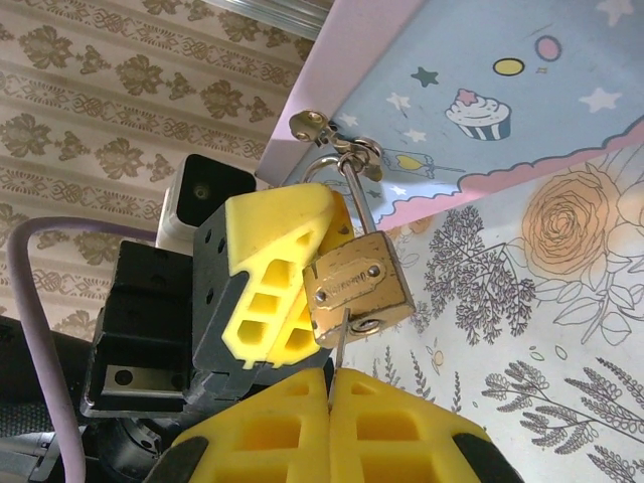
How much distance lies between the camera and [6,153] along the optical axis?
59.1cm

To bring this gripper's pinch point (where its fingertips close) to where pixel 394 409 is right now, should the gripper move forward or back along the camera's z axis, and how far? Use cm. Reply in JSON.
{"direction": "back", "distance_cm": 2.2}

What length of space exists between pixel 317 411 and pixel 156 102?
69.4 centimetres

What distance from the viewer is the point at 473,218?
0.641 feet

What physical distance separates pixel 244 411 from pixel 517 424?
4.70 inches

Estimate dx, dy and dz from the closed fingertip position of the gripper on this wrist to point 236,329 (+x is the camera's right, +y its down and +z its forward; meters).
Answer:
(-0.030, -0.007, 0.036)

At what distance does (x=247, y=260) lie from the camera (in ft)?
0.393

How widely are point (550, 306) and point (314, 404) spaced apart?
10.8 centimetres

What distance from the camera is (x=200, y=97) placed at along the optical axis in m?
0.669

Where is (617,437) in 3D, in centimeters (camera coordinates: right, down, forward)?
(8.4, 5.6, 11.1)

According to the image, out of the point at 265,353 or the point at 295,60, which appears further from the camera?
the point at 295,60

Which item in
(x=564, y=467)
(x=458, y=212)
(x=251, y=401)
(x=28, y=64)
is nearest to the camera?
(x=251, y=401)

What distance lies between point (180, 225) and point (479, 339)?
0.492 feet

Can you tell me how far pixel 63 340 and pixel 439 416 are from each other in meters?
0.201

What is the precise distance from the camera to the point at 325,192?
0.129 m

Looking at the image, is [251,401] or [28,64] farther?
[28,64]

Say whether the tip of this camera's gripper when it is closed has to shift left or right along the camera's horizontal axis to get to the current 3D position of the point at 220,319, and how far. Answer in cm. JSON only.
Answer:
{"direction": "left", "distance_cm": 3.4}

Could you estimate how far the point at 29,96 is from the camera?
23.58 inches

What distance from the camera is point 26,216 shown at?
598 millimetres

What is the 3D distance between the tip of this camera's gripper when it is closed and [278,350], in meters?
0.051

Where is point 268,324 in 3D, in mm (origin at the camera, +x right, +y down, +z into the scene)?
(-20, 29, 136)

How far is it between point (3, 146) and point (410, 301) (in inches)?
28.41

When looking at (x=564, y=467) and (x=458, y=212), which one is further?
(x=458, y=212)

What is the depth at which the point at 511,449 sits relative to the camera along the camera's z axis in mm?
145

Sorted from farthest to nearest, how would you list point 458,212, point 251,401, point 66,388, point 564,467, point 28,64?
point 28,64 > point 458,212 > point 66,388 > point 564,467 > point 251,401

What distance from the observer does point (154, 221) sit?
2.128ft

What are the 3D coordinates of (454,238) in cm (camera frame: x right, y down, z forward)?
(6.8, -0.1, 20.7)
